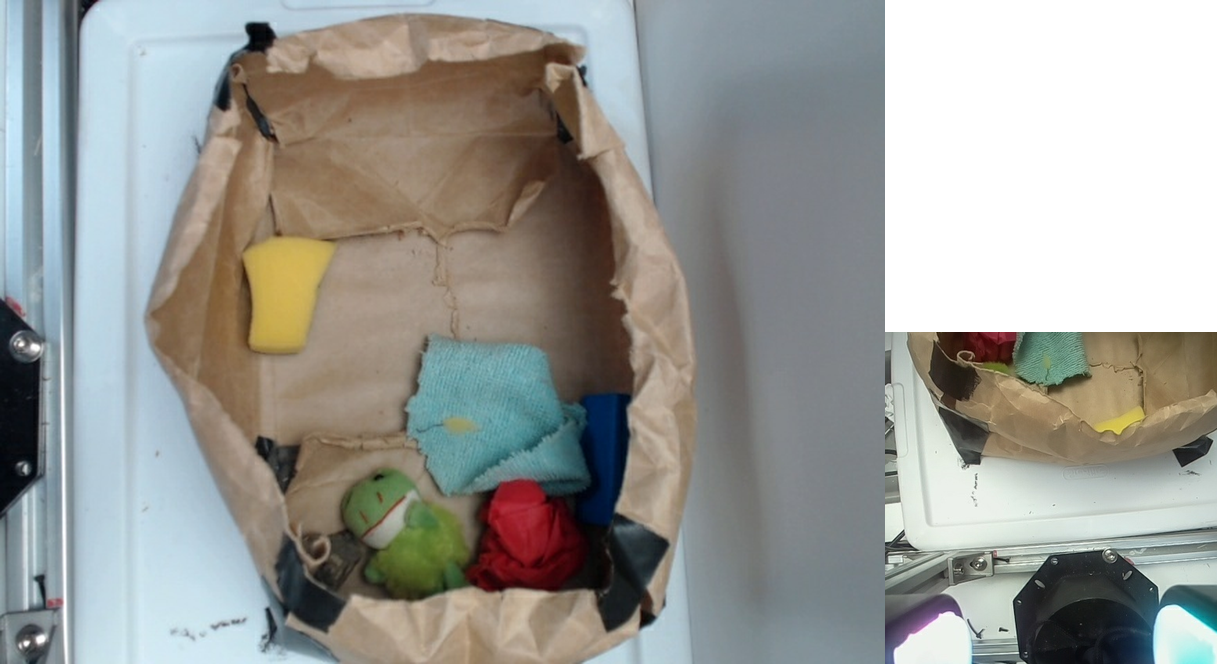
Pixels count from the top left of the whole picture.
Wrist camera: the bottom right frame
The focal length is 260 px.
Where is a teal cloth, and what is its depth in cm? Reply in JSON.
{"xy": [1049, 356], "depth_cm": 25.8}
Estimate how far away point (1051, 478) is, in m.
0.290
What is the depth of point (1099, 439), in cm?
15.5
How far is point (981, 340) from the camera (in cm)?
24.0
